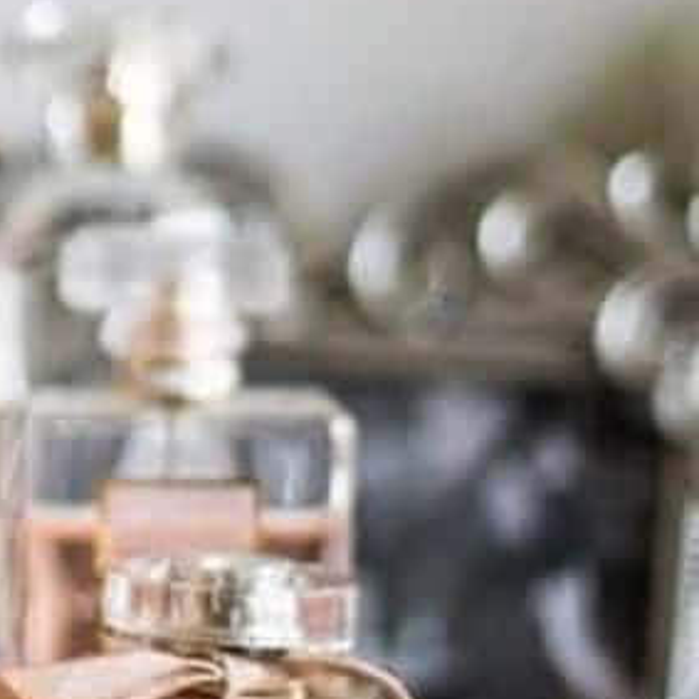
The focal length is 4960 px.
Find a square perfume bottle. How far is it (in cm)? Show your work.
Pixel: (161, 438)
Edges: (28, 660), (275, 240)
Size in pixels = √((275 − 28)² + (660 − 240)²) = 487 px
Physical size ≈ 9.0 cm
Distance = focal length × physical size / size in pixels = 4960 × 9.0 / 487 = 91.7 cm
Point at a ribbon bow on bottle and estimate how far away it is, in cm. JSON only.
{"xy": [191, 682], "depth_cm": 83.3}
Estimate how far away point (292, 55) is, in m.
1.05
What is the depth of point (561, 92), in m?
1.04
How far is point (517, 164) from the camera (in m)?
1.03
